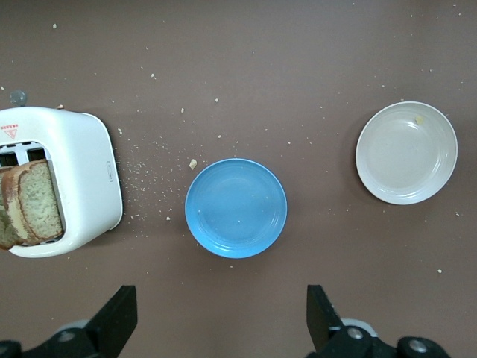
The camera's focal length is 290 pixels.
tool tip to the blue plate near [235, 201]: 413 millimetres
tool tip to the bread near [30, 204]: 340 millimetres
tool tip to the toaster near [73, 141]: 379 millimetres
